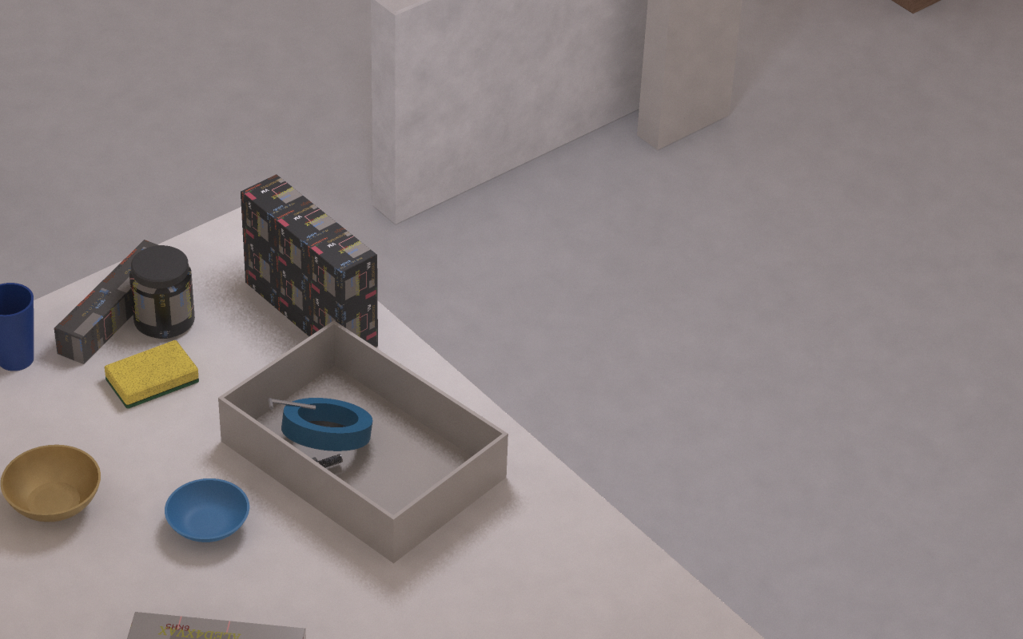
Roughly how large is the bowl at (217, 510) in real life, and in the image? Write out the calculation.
True size ~ 10.0 cm
Endpoints: (165, 510), (248, 510)
Size in the image = 248 - 165 = 83 px
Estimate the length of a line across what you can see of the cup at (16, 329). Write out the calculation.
True size ~ 11.1 cm
Endpoints: (16, 283), (16, 370)
Size in the image = 370 - 283 = 87 px
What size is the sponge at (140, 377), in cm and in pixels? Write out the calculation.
True size ~ 10.7 cm
Endpoints: (112, 388), (190, 359)
Size in the image = sqrt((190 - 112)**2 + (388 - 359)**2) = 83 px
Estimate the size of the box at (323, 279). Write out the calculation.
True size ~ 23.3 cm
Endpoints: (241, 214), (377, 323)
Size in the image = sqrt((377 - 241)**2 + (323 - 214)**2) = 174 px
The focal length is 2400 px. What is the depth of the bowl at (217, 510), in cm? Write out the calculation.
Depth = focal length * true size / size in the image = 2400 * 10.0 / 83 = 289.2 cm
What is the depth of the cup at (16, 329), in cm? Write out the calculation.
Depth = focal length * true size / size in the image = 2400 * 11.1 / 87 = 306.2 cm
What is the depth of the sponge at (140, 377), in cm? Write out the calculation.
Depth = focal length * true size / size in the image = 2400 * 10.7 / 83 = 309.4 cm
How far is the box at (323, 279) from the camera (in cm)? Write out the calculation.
Depth = focal length * true size / size in the image = 2400 * 23.3 / 174 = 321.4 cm
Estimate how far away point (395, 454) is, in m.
2.987
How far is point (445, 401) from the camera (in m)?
2.970
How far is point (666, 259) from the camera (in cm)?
423.4
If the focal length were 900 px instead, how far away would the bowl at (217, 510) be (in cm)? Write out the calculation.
Depth = focal length * true size / size in the image = 900 * 10.0 / 83 = 108.4 cm
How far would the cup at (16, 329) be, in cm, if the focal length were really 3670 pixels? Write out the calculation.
Depth = focal length * true size / size in the image = 3670 * 11.1 / 87 = 468.2 cm
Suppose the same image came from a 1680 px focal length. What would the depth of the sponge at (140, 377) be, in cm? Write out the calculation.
Depth = focal length * true size / size in the image = 1680 * 10.7 / 83 = 216.6 cm
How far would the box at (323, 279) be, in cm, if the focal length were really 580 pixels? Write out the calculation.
Depth = focal length * true size / size in the image = 580 * 23.3 / 174 = 77.7 cm
